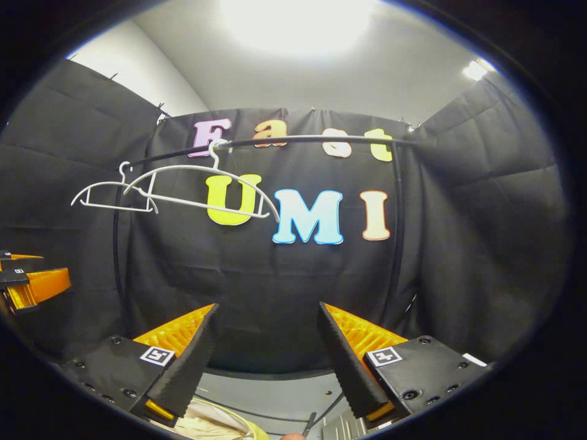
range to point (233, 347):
855 mm
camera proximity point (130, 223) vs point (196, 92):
point (130, 223)
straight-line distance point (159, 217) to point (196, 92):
2303 mm
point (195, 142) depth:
1062 mm
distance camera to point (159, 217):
982 mm
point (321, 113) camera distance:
1121 mm
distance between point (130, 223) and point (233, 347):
1093 mm
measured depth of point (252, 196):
1013 mm
